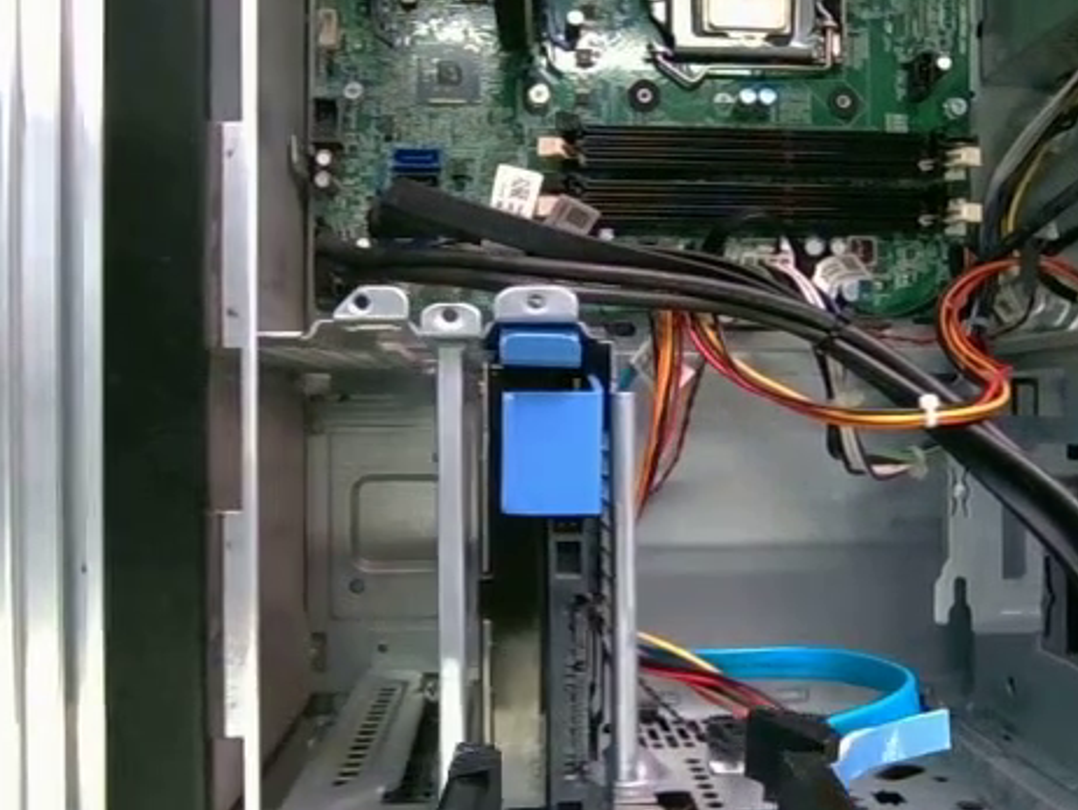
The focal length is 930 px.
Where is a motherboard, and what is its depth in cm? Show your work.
Pixel: (621, 43)
Edges: (311, 80), (969, 80)
Size in pixels = 969 − 311 = 658 px
Physical size ≈ 24.4 cm
Distance from the camera = focal length × physical size / size in pixels = 930 × 24.4 / 658 = 34.5 cm
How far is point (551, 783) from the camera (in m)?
0.197
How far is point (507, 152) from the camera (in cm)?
33.3
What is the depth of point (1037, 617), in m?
0.304
